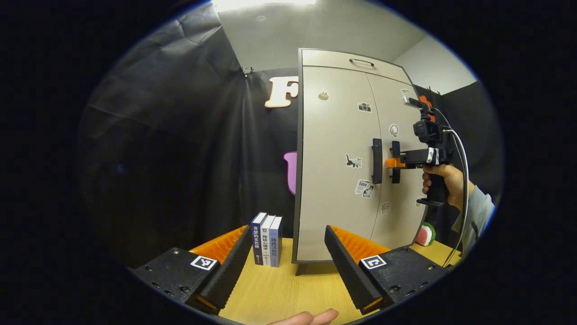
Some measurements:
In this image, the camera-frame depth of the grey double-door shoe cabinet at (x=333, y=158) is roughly 38.7 centimetres.
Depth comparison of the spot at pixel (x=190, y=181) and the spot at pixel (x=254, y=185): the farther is the spot at pixel (x=254, y=185).
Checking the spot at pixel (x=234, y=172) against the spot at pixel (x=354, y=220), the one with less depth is the spot at pixel (x=354, y=220).
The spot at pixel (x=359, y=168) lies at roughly 37.8 centimetres from the camera.
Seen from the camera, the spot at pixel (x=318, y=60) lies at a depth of 40.6 centimetres.
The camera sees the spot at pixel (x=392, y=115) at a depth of 36.6 centimetres.
